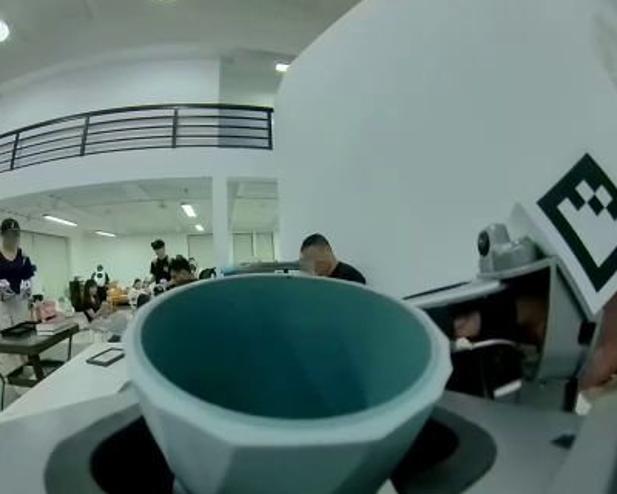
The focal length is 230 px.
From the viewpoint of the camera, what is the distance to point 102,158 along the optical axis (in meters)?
2.613

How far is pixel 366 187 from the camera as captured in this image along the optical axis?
58.30 inches

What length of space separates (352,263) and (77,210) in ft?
18.824

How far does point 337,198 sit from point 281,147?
1821mm

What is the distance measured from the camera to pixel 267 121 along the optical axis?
3.649m

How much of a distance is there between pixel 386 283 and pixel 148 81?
4.767 m

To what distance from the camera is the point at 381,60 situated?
122.3 cm

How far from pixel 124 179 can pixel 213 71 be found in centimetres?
254.8

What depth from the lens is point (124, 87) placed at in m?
2.886

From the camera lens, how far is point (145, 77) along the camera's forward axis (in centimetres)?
304.6

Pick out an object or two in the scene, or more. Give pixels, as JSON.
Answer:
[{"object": "cup", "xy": [290, 366]}]

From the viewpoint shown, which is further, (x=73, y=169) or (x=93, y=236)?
(x=93, y=236)

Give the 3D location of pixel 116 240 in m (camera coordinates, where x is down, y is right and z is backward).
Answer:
(-0.296, -5.206, -5.133)

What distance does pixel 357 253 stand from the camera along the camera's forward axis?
5.219 ft

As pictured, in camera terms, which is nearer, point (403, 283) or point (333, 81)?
point (403, 283)

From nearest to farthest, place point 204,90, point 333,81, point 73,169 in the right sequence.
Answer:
point 333,81 < point 73,169 < point 204,90

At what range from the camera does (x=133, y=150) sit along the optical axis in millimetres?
2795

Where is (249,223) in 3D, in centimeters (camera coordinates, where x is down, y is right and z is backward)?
(-68.0, -163.1, -630.8)
